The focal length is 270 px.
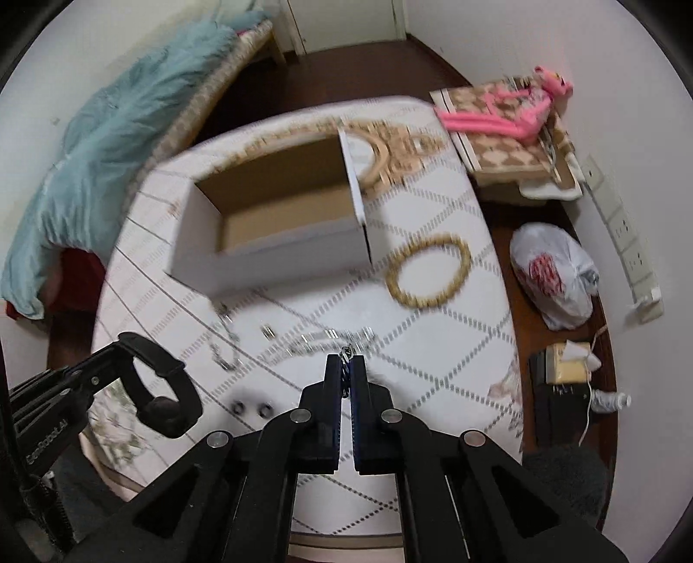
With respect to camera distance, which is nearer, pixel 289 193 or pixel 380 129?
pixel 289 193

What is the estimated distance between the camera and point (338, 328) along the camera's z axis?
0.230 metres

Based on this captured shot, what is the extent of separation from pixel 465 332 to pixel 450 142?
0.249m

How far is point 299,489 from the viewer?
18.4 cm

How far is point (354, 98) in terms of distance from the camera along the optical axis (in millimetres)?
1102

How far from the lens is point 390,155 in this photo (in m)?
0.295

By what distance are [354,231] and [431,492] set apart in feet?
0.564

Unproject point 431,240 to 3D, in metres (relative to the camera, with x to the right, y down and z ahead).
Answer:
(0.083, -0.051, 0.242)

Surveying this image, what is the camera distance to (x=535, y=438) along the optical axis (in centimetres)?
48.0

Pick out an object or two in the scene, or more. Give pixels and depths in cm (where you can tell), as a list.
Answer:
- plastic bag (554, 272): 45.2 cm
- power strip (623, 233)
- small charm (269, 331): 24.1 cm
- checked bag (498, 158): 54.2 cm
- thin silver chain (328, 338)
- small necklace (226, 342)

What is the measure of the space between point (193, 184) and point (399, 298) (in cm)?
25.1

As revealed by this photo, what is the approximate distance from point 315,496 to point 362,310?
171mm

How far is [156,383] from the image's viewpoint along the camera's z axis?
0.797 feet

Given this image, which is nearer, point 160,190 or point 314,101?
point 160,190

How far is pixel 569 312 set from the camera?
0.478m

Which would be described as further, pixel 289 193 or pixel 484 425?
pixel 289 193

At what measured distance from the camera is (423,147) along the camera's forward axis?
0.291 meters

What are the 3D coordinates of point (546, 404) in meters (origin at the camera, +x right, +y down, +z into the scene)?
(0.507, 0.276, 0.486)
